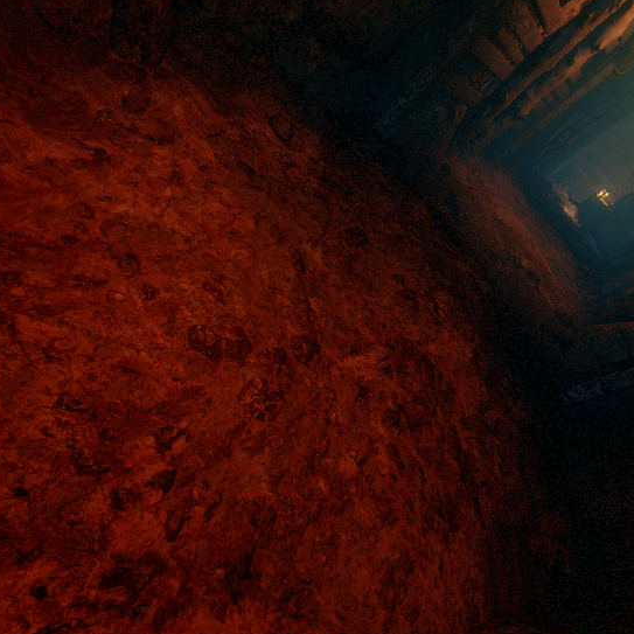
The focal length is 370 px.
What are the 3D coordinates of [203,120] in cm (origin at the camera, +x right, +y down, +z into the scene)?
(-82, -142, 263)

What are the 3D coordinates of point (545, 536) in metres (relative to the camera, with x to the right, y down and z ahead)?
(1.66, 1.58, 2.81)

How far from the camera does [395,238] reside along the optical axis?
11.8 ft

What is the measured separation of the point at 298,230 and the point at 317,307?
0.67 metres

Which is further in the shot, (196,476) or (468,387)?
(468,387)

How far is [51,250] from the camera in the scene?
167cm

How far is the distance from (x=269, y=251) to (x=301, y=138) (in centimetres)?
161

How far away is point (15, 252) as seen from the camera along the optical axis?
1582 mm

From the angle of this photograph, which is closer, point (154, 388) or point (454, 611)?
point (154, 388)

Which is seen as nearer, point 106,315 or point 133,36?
point 106,315

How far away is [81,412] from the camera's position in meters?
1.37

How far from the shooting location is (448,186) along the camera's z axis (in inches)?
232

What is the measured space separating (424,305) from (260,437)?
6.47 feet

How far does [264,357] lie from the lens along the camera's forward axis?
2.04 m

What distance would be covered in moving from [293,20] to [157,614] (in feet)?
15.4

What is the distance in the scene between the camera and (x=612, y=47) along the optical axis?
7.66 metres

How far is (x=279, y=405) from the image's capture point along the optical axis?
6.39ft

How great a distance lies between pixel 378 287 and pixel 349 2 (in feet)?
10.2

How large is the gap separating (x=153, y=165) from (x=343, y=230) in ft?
5.21

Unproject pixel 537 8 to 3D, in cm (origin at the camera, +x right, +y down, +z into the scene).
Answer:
(289, -405, 485)

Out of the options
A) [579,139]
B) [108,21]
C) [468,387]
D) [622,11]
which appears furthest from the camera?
[579,139]

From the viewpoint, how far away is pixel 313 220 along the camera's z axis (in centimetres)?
305

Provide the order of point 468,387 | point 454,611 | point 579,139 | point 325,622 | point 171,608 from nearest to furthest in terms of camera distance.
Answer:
point 171,608 → point 325,622 → point 454,611 → point 468,387 → point 579,139
